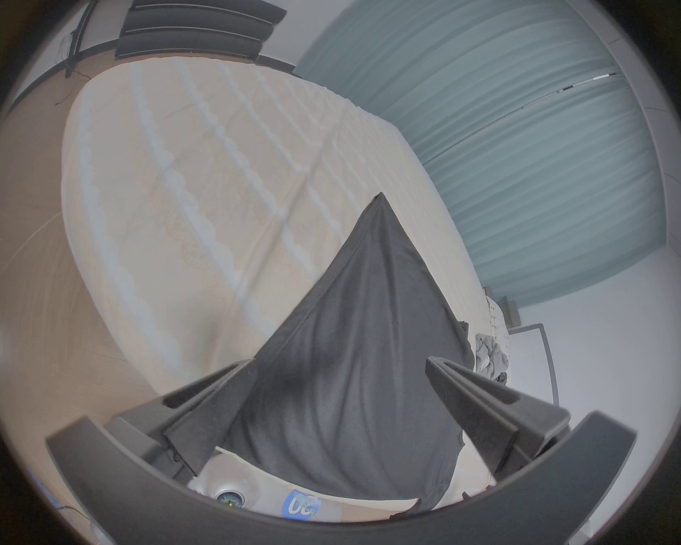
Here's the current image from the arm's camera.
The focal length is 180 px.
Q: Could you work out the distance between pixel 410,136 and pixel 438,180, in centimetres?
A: Somewhere around 42.4 centimetres.
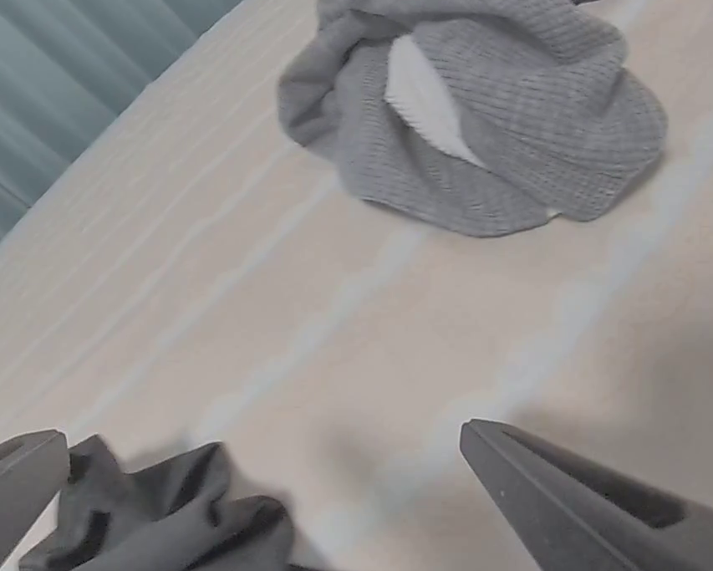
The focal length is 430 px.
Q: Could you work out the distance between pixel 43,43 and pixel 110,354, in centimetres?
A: Somewhere around 114.3 centimetres.
